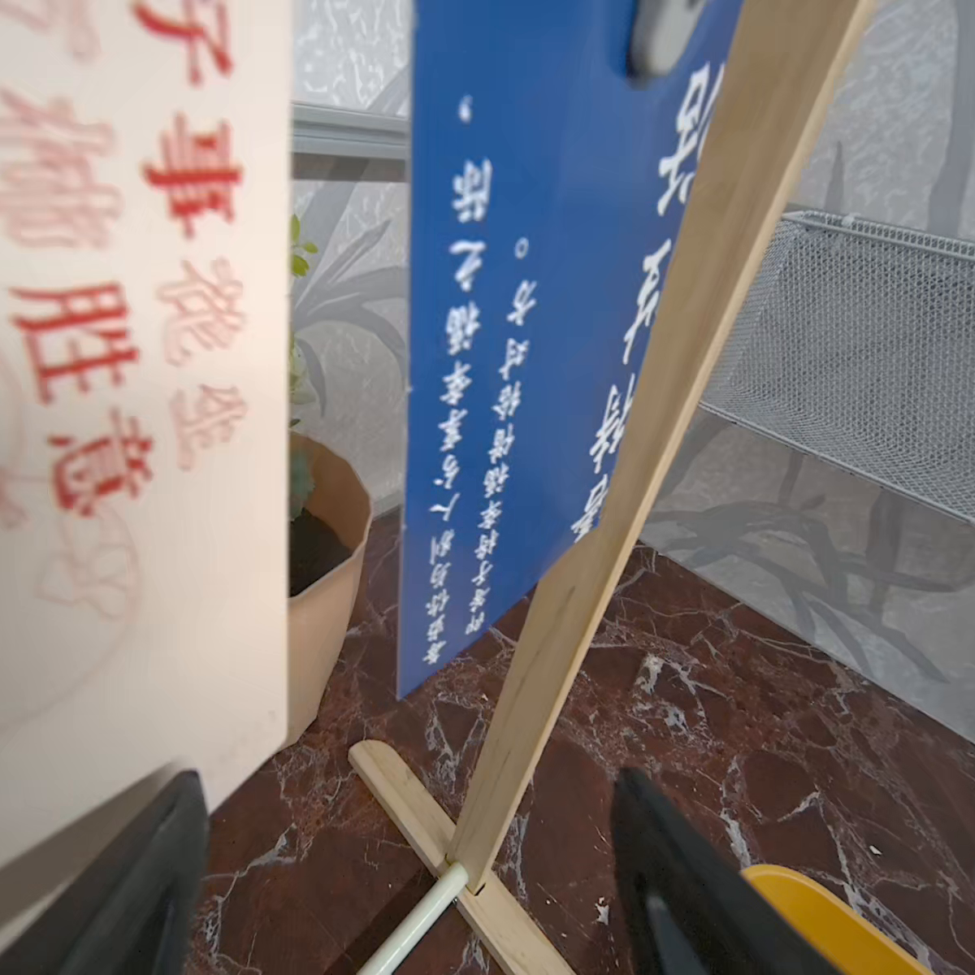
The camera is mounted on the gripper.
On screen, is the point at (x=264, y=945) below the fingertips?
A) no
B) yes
B
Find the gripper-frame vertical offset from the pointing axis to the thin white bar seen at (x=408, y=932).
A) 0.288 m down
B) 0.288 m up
A
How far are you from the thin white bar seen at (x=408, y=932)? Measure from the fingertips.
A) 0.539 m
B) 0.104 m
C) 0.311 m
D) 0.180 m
C
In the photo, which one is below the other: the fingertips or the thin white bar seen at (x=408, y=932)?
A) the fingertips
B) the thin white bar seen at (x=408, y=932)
B
